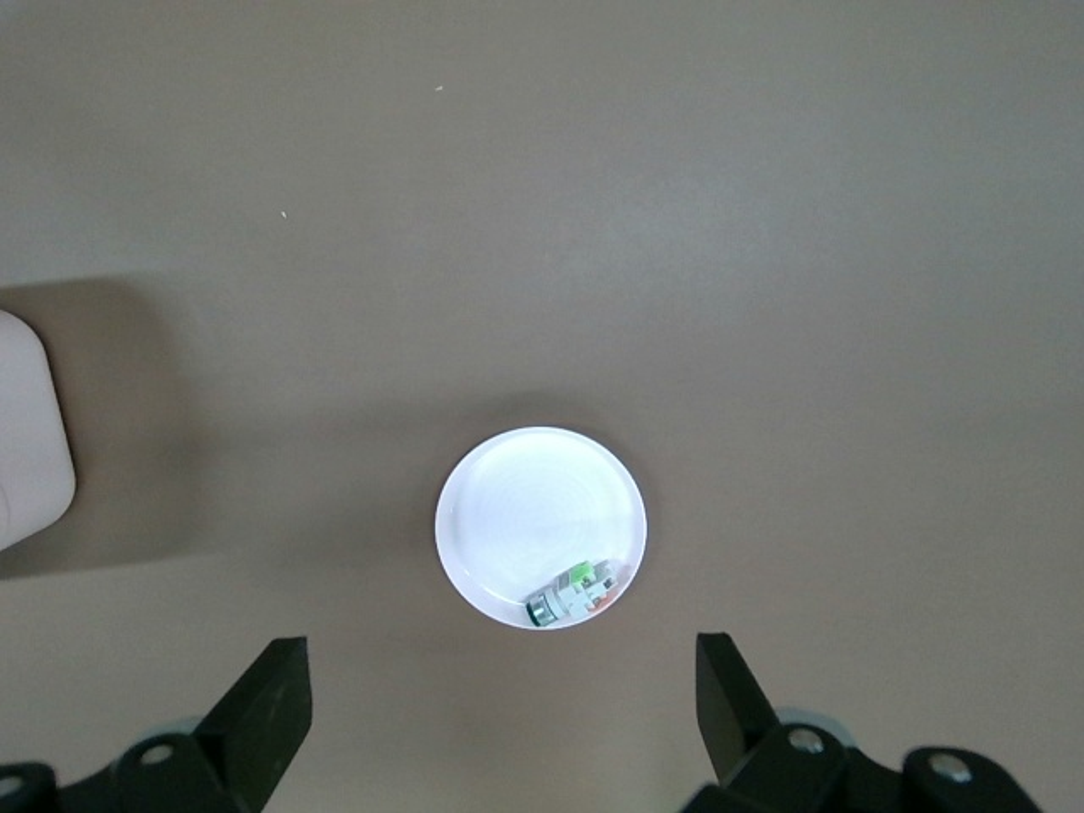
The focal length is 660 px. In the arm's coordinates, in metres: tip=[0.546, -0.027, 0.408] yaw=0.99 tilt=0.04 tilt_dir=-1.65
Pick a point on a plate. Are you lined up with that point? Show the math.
Plate: pixel (539, 500)
Spot straight below the gripper: (547, 412)
Error right in the image ≈ -0.008 m
Error up in the image ≈ -0.078 m
Image right, in the arm's axes = (cos(yaw), sin(yaw)) = (cos(0.99), sin(0.99)) = (0.549, 0.836)
Image up, in the arm's axes = (-sin(yaw), cos(yaw)) = (-0.836, 0.549)
Move = error right · image right + error up · image up = -0.008 · (0.549, 0.836) + (-0.078) · (-0.836, 0.549) = (0.061, -0.050) m
New position = tip + move = (0.546, -0.027) + (0.061, -0.050) = (0.607, -0.077) m
Distance to move = √(0.061² + (-0.050)²) = 0.079 m
Lined up (within 0.02 m)? 0.079 ≥ 0.02, so no
